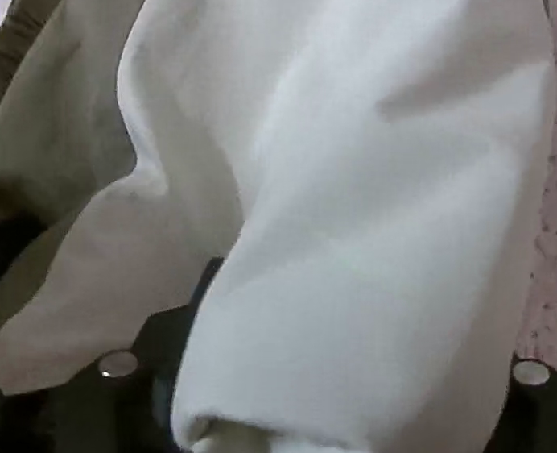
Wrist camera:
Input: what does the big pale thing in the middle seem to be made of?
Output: some kind of fabric
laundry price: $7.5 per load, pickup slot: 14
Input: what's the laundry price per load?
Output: it's $7.5 per load.
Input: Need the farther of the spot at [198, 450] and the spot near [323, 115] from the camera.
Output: spot near [323, 115]
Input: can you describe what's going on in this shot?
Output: a large piece of white or cream cloth fills most of the view, hanging in soft folds. dark gripper parts with round metallic-looking spots show at the bottom left and right. a strip of pinkish, speckled surface is visible along the right edge.
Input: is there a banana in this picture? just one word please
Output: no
